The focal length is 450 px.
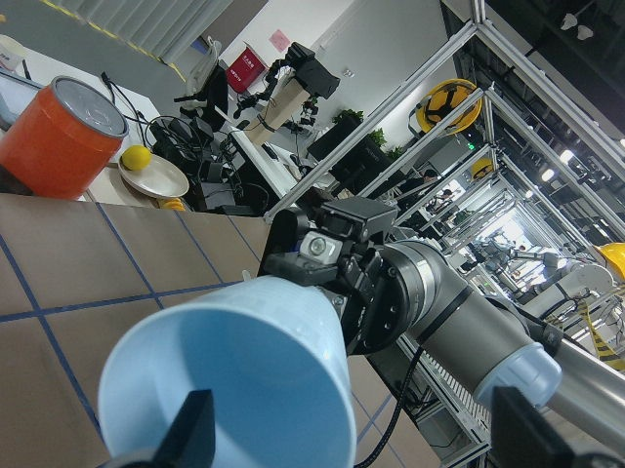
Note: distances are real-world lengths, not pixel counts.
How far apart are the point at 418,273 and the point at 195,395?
0.269m

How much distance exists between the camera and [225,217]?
132.6 cm

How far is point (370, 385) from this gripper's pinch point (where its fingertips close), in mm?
1200

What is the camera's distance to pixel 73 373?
0.627 m

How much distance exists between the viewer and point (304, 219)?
0.331m

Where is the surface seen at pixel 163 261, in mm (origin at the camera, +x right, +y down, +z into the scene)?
(-324, 61, 954)

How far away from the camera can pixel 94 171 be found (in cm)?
84.6

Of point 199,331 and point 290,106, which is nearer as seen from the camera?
point 199,331

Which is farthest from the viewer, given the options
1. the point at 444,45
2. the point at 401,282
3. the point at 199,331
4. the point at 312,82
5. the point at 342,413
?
the point at 312,82

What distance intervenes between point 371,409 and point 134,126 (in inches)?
41.13

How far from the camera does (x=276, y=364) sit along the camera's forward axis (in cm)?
23.6

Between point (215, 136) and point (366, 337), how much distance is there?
142.7 centimetres

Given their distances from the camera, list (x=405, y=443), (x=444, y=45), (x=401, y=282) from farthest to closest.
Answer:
(x=405, y=443) > (x=444, y=45) > (x=401, y=282)

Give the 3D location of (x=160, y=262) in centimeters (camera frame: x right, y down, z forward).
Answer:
(-32.7, 6.2, 94.6)

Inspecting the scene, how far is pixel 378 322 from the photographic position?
349 mm

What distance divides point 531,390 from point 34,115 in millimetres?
827

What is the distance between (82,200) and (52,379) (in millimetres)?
406

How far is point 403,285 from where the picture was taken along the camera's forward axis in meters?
0.347

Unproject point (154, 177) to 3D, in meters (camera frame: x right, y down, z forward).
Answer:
(-0.415, -0.142, 1.157)

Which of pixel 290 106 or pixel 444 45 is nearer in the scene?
pixel 444 45

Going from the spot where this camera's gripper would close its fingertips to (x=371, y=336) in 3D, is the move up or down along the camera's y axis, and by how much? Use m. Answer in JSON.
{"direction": "down", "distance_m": 0.022}

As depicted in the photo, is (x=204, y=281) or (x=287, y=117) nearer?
(x=204, y=281)

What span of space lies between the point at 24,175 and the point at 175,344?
29.31 inches

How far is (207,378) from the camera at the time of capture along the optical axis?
0.743ft

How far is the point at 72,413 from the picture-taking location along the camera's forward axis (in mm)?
587

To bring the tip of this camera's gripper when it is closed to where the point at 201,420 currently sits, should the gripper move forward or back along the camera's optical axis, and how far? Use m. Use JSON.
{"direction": "back", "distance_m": 0.037}

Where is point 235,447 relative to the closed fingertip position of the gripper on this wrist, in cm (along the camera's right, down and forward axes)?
(-5.0, 4.2, 5.0)
